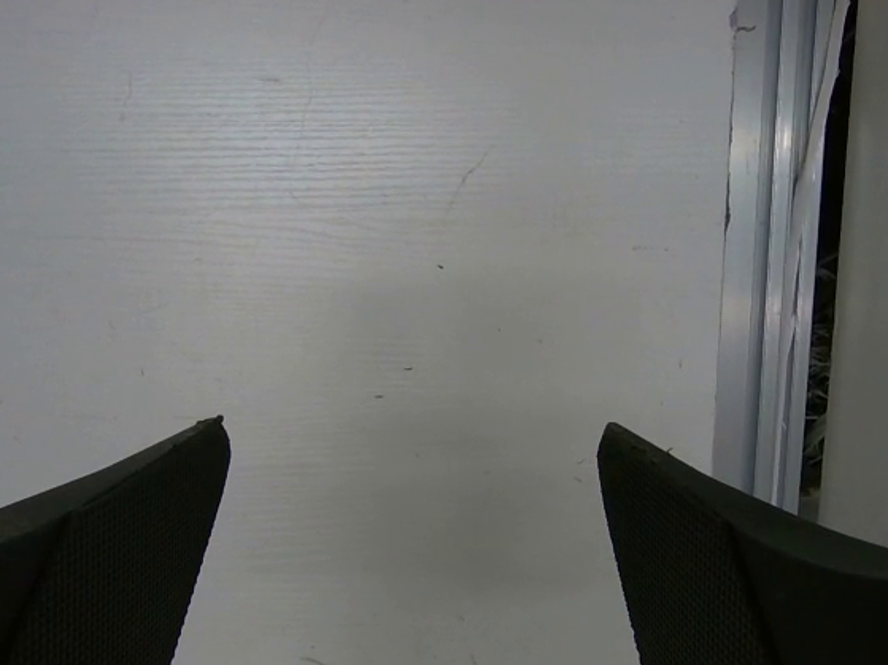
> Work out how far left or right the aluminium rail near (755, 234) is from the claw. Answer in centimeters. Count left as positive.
-18.7
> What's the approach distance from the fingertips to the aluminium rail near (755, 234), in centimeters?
20.3
